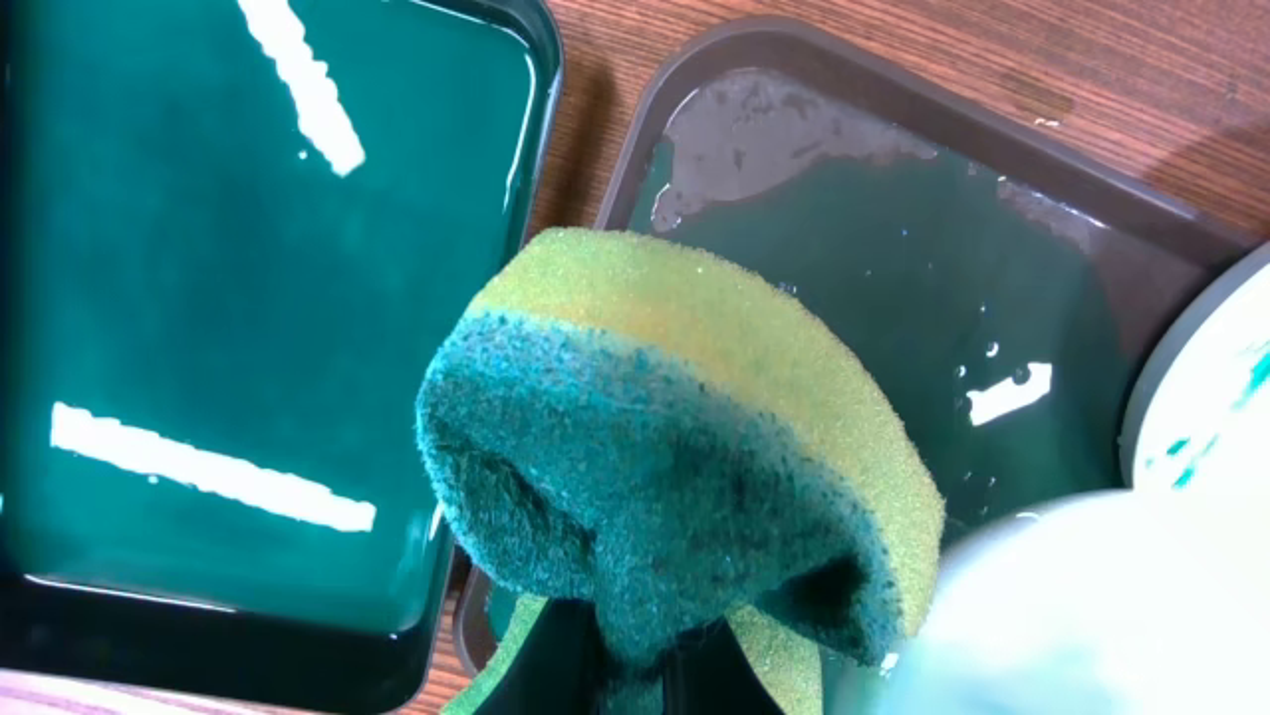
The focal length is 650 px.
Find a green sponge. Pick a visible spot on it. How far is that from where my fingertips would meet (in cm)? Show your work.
Where the fingertips would meet: at (630, 587), depth: about 9.5 cm
Green sponge: at (681, 477), depth: about 6.8 cm
Forward = object depth - fingertip depth = 6.8 - 9.5 = -2.7 cm
Right of the fingertips: about 0.6 cm
Down from the fingertips: about -2.1 cm
Straight-line distance = sqrt(forward^2 + right^2 + down^2) = sqrt((-2.7)^2 + 0.6^2 + (-2.1)^2) = 3.5 cm
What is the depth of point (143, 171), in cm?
22.1
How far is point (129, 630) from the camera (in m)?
0.253
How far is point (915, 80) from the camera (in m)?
0.226
